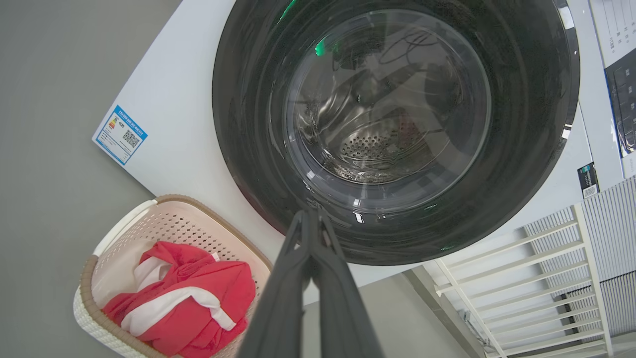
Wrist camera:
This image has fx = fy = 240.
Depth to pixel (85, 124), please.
44.3 cm
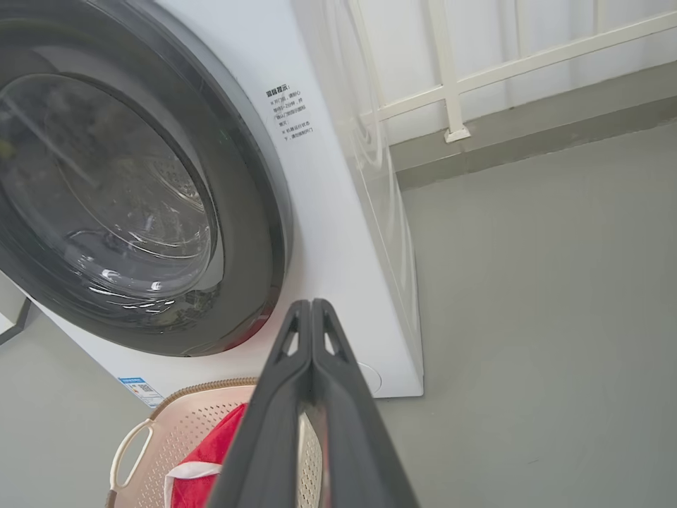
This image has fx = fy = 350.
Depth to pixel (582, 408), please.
43.6 cm
